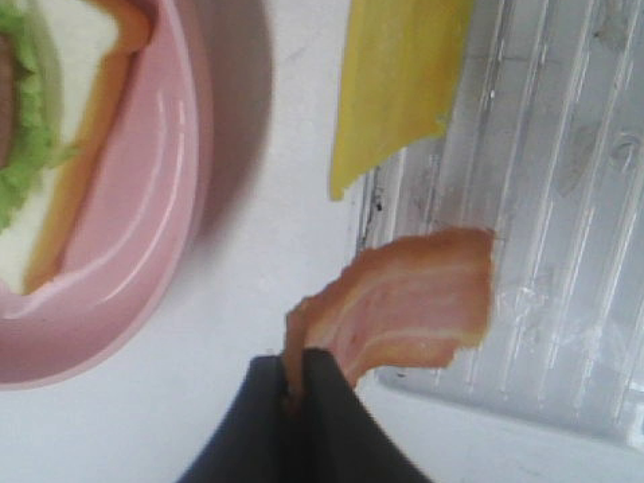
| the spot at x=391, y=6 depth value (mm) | 128 |
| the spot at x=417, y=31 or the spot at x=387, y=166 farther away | spot at x=387, y=166 |
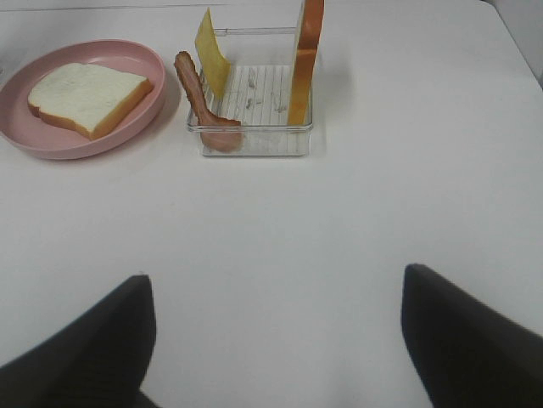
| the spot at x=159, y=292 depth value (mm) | 374 |
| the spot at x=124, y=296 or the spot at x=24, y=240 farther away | spot at x=24, y=240 |
